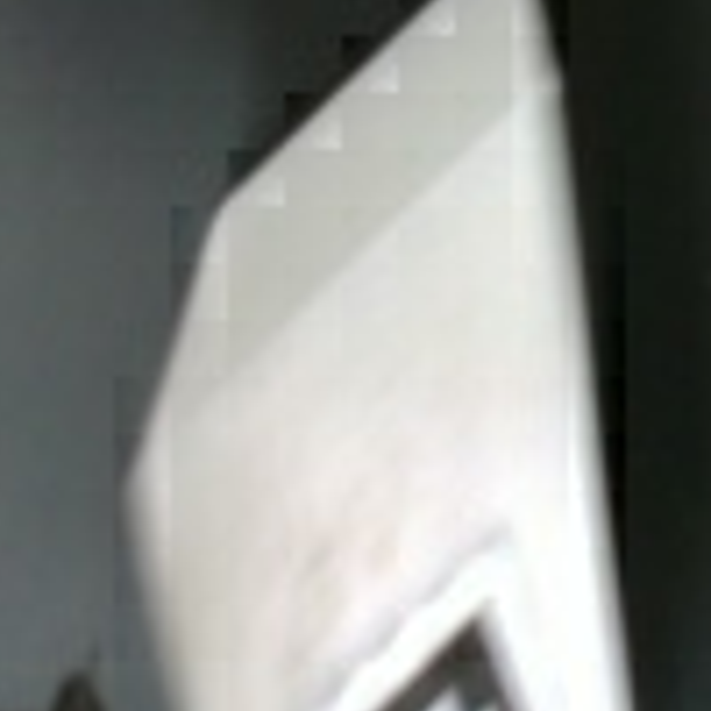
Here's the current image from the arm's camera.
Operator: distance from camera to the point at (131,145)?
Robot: about 4.8 inches
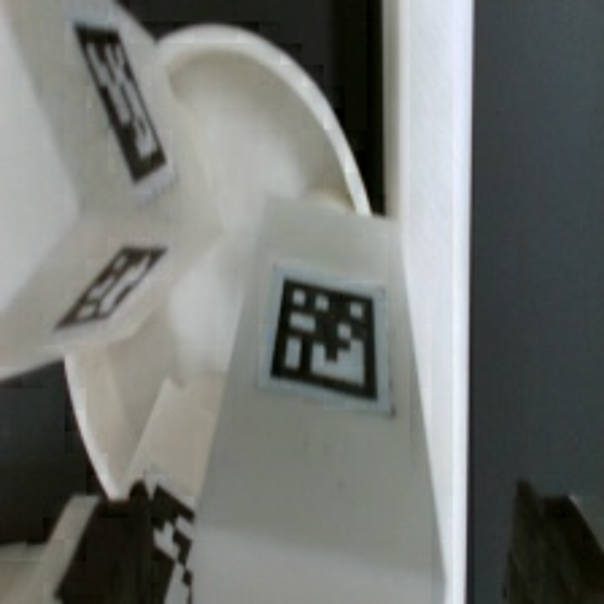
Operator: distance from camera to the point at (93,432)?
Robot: about 5.6 inches
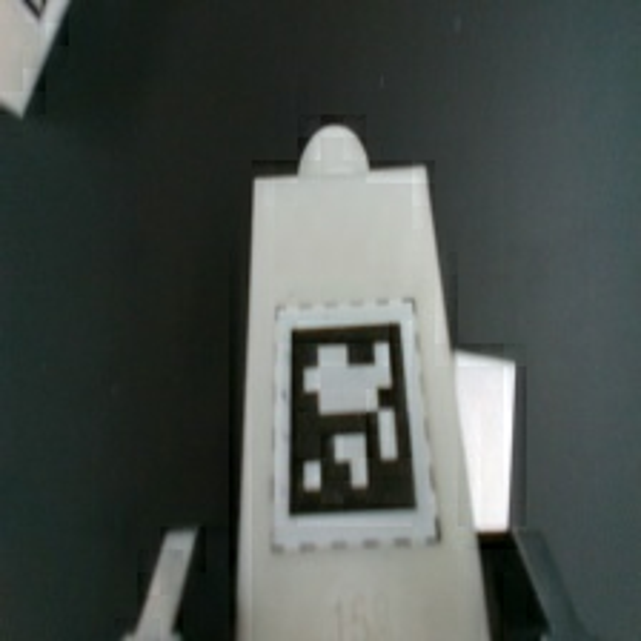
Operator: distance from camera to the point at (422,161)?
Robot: about 7.3 inches
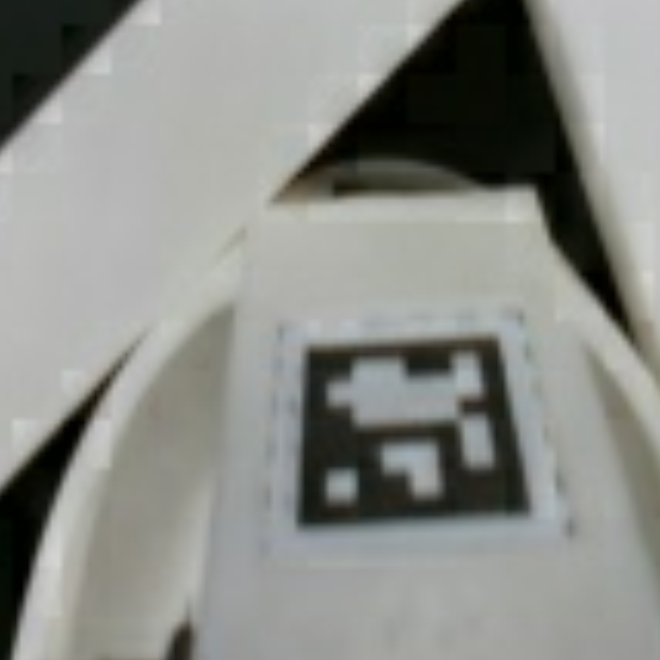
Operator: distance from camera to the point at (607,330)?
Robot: about 4.9 inches
